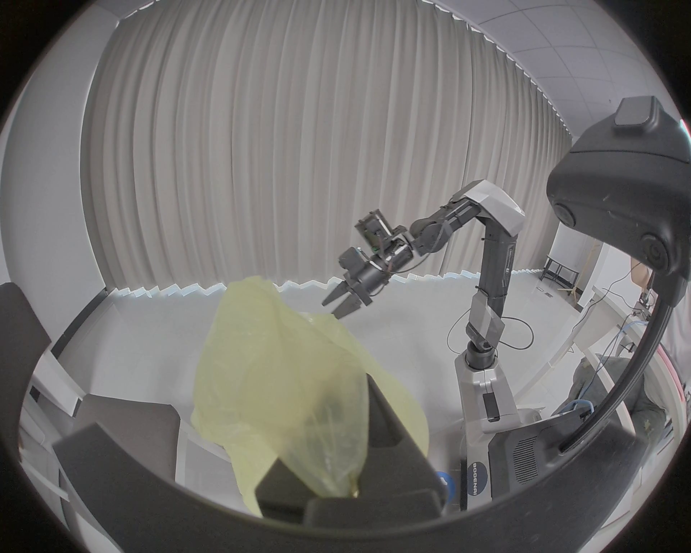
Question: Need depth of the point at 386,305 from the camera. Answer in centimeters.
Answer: Around 142.0 cm.

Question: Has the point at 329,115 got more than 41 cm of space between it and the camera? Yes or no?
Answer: Yes.

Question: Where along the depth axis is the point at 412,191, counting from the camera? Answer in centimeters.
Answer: Maybe 131.9 cm.

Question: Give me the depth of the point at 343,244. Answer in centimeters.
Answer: Somewhere near 144.8 cm.

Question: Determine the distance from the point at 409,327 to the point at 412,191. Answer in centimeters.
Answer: Approximately 102.1 cm.

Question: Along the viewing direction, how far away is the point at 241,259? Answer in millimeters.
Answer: The depth is 1341 mm.

